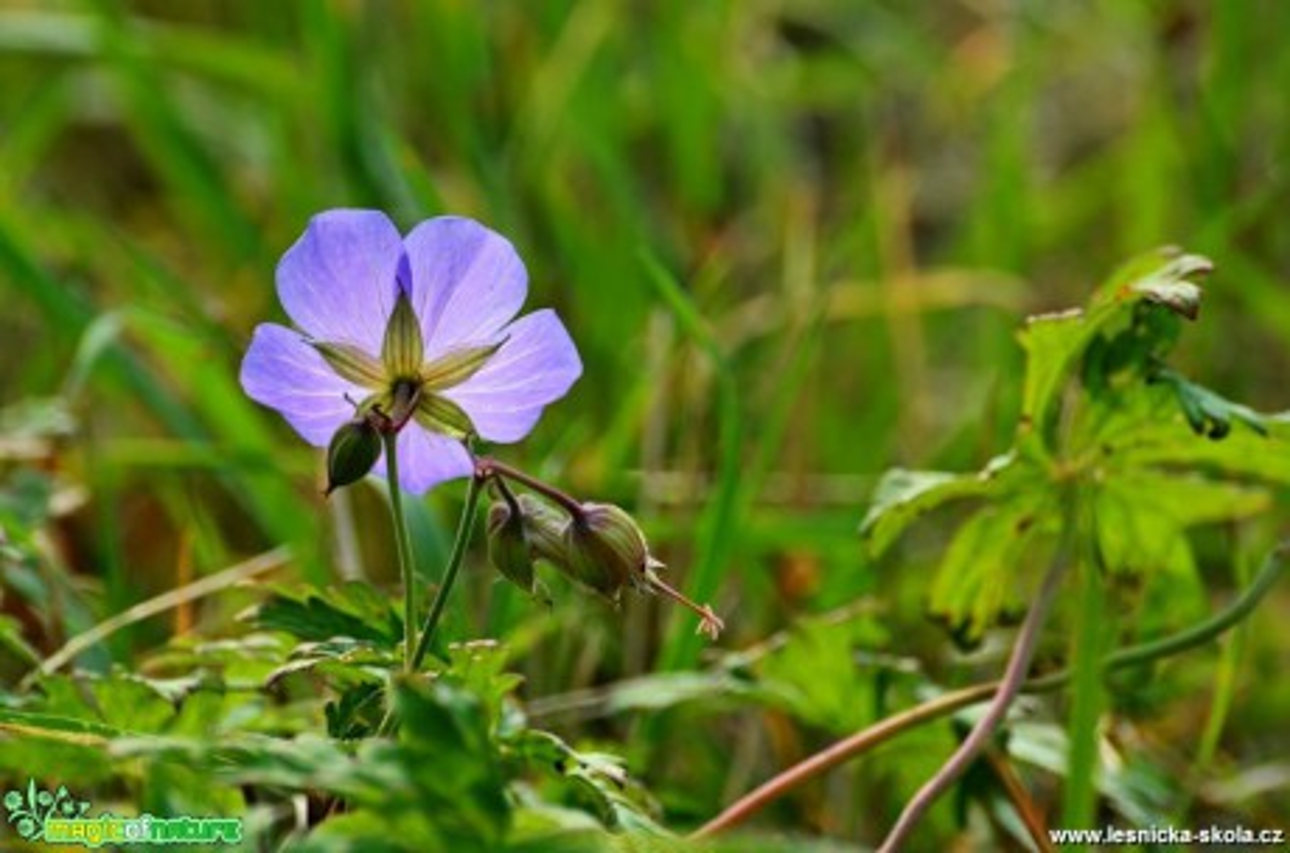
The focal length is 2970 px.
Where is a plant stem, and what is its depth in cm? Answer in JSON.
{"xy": [1086, 700], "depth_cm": 34.8}
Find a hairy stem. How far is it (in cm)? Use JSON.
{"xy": [438, 599], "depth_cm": 29.7}
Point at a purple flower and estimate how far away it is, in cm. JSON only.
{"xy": [410, 340], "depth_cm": 30.5}
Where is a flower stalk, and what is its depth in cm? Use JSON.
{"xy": [402, 548], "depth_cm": 29.9}
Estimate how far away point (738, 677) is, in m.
0.377
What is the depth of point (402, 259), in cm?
30.2
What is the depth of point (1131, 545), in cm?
38.7
